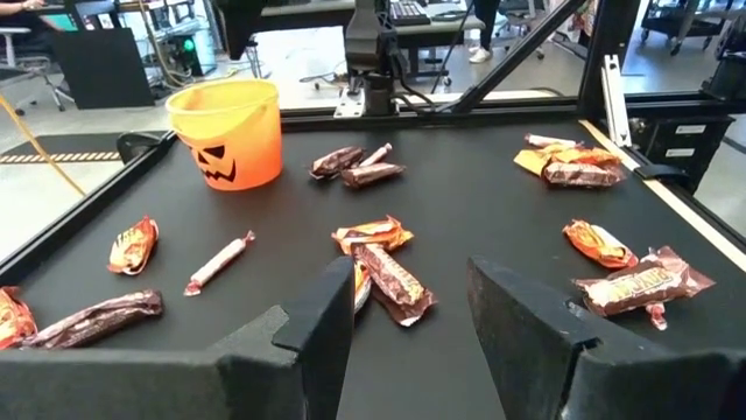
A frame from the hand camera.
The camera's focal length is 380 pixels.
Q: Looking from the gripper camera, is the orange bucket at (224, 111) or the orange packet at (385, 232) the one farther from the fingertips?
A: the orange bucket
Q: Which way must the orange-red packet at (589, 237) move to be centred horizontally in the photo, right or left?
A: left
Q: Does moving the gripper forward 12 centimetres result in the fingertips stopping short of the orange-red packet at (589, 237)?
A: yes
